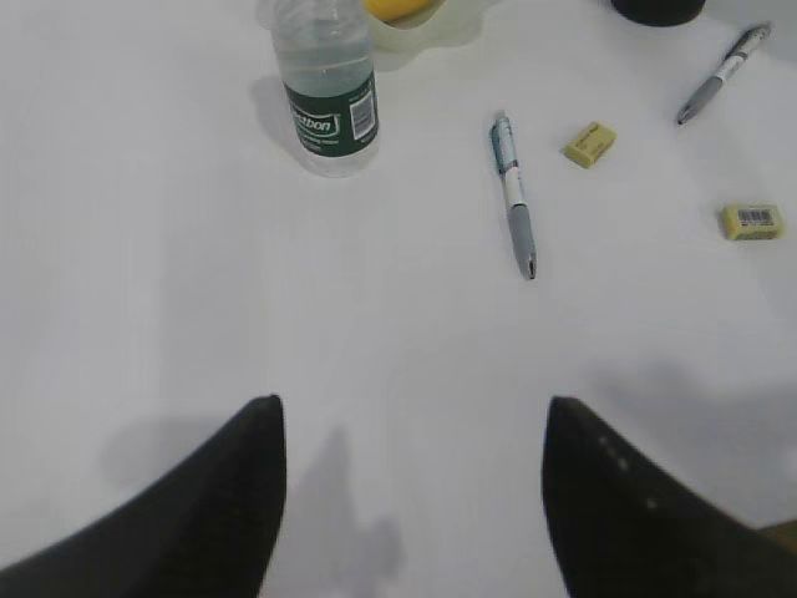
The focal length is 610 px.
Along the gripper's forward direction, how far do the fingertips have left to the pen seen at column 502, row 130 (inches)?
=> 13.7 in
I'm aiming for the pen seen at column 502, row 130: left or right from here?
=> right
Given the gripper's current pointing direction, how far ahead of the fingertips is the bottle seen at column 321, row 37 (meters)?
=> 0.272 m
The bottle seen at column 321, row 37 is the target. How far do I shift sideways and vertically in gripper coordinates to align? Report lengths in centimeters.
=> left: 4.7 cm / up: 7.4 cm
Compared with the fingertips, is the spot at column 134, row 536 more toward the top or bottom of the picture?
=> bottom
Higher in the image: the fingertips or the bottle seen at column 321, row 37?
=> the bottle seen at column 321, row 37
